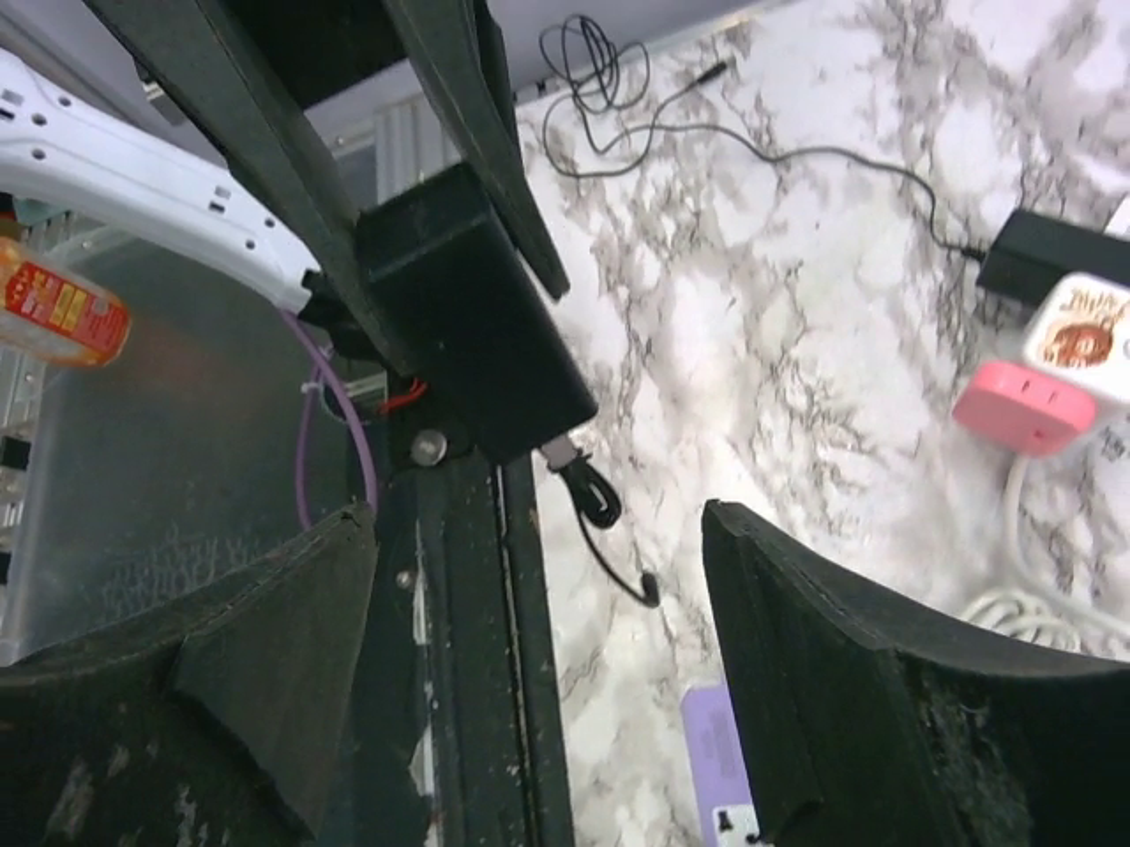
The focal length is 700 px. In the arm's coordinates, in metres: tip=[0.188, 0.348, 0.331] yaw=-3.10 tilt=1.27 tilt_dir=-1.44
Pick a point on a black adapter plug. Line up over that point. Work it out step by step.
Black adapter plug: at (1037, 247)
Where the gripper would land: (717, 640)
Gap right in the picture ≈ 0.200 m
Gap up in the picture ≈ 0.189 m
Picture right, in the arm's axes = (cos(yaw), sin(yaw)) = (cos(-3.10), sin(-3.10)) = (-0.999, -0.042)
Picture up, in the arm's axes = (-sin(yaw), cos(yaw)) = (0.042, -0.999)
Move = gap right * picture right + gap up * picture up = 0.200 * (-0.999, -0.042) + 0.189 * (0.042, -0.999) = (-0.192, -0.197) m
New position = tip + move = (0.188, 0.348) + (-0.192, -0.197) = (-0.004, 0.151) m
Length of the move = sqrt((-0.192)^2 + (-0.197)^2) = 0.275 m
Already lined up (within 0.02 m)? 0.275 >= 0.02, so no
